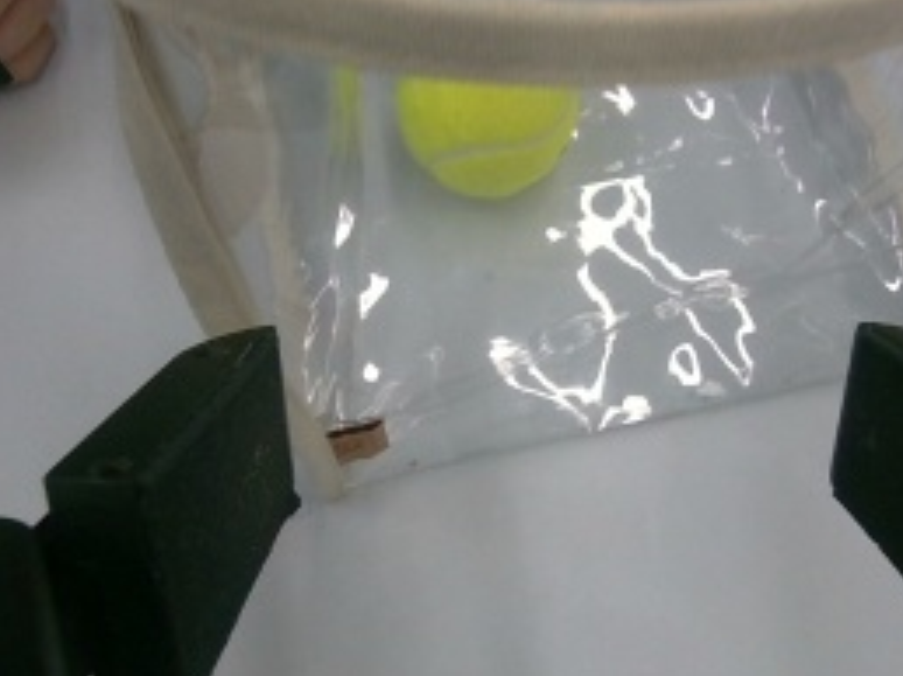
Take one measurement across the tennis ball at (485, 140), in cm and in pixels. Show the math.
Real size: about 5.7 cm
Edge pixels: (404, 135), (565, 146)
Size in pixels = sqrt((565 - 404)^2 + (146 - 135)^2) = 161 px
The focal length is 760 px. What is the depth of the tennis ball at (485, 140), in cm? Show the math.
Distance from the camera = focal length * real size / size in pixels = 760 * 5.7 / 161 = 26.9 cm
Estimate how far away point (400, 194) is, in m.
0.310
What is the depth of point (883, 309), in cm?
29.4
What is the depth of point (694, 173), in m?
0.312
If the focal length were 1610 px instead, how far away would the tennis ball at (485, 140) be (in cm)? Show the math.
Distance from the camera = focal length * real size / size in pixels = 1610 * 5.7 / 161 = 57.0 cm
